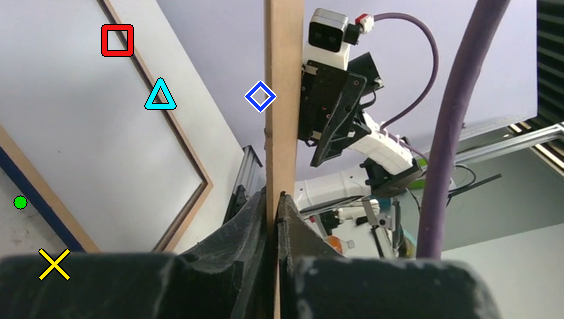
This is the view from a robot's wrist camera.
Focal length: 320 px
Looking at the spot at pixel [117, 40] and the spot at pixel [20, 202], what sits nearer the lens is the spot at pixel [20, 202].
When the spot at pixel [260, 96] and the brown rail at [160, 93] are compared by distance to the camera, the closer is the brown rail at [160, 93].
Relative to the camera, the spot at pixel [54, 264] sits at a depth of 0.033 meters.
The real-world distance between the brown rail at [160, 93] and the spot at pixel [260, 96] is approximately 0.375 meters.
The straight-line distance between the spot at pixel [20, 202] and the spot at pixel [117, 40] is 0.364 meters.
